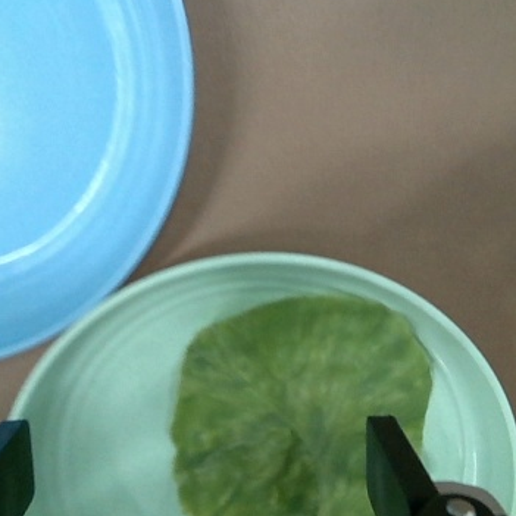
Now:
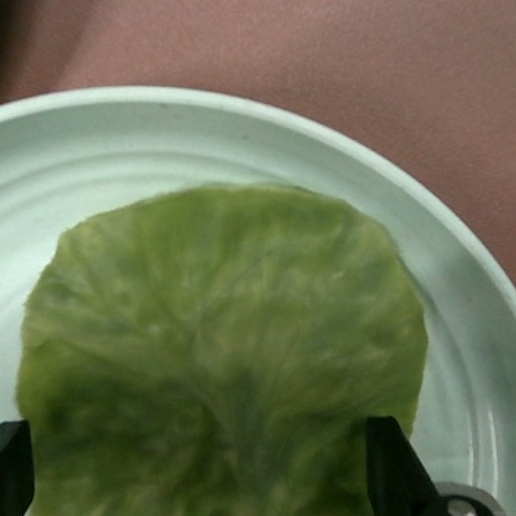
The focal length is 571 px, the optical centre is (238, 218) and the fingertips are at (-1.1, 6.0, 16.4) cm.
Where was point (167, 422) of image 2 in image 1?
[267, 439]
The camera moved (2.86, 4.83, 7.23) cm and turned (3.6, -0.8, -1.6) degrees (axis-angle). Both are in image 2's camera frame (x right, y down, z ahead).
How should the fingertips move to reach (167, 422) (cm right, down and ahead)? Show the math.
Same point in image 1: (267, 439)
Lens distortion: small
With the camera's turn undone = (267, 439) rotated by (-3.6, 0.8, 1.6) degrees = (269, 482)
Shift in x = 269 - 167 = 102 px
Pixels from centre = 269 - 238 = 31 px
Depth = (focal length × move right - pixels from centre × move ahead) / shift = (571 × 2.86 - 31 × 7.23) / 102 = (1633.06 - 224.13) / 102 = 1408.93 / 102 = 13.8 cm
Right of the camera = (x - centre x) × depth / focal length = (167 - 238) × 13.8 / 571 = -1.7 cm
Down from the camera = (y - centre y) × depth / focal length = (422 - 218) × 13.8 / 571 = 4.9 cm
From the fingertips = (right, down, depth) - fingertips = (-1.7, 4.9, 13.8) - (-1.1, 6.0, 16.4) = (-0.6, -1.1, -2.6) cm
Between the fingers? maybe
